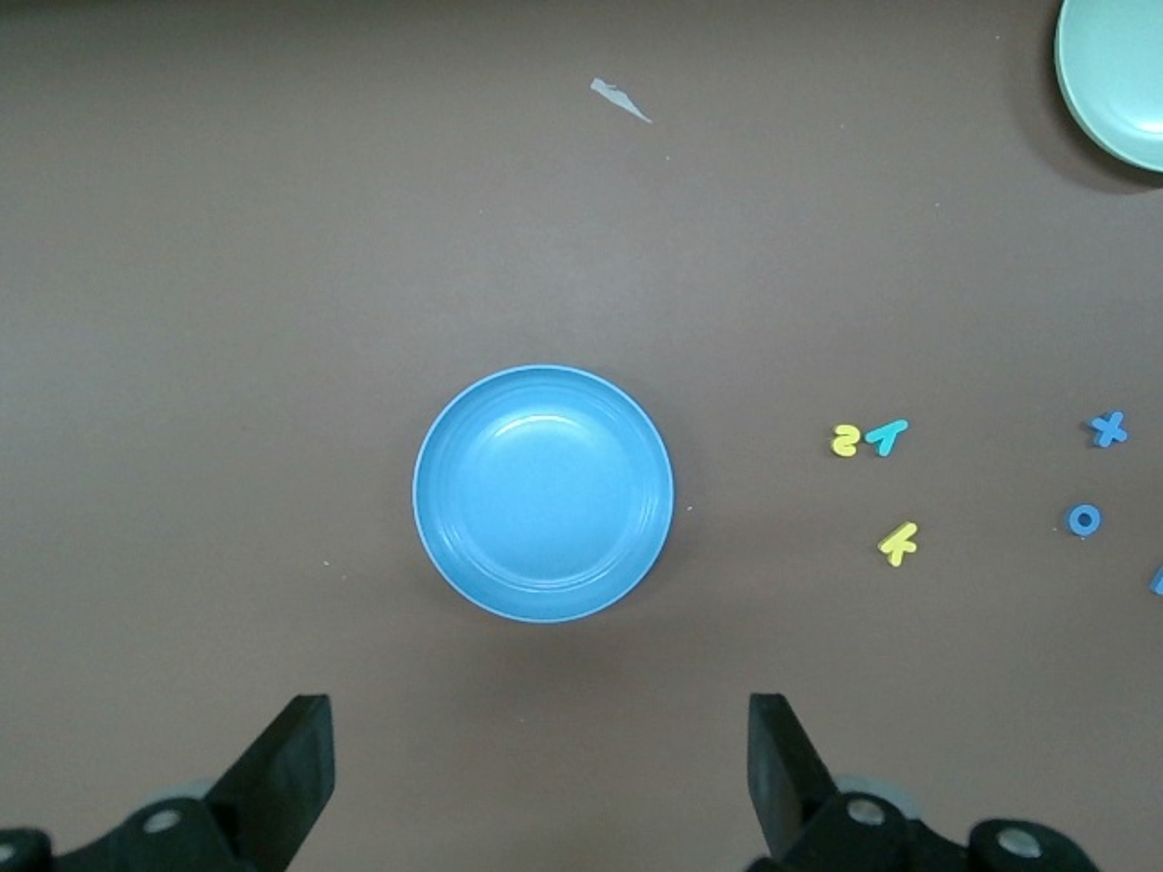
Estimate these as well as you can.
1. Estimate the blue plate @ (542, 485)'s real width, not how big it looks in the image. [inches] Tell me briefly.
It's about 7.7in across.
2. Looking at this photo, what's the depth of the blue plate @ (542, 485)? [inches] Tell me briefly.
About 21.7in from the camera.
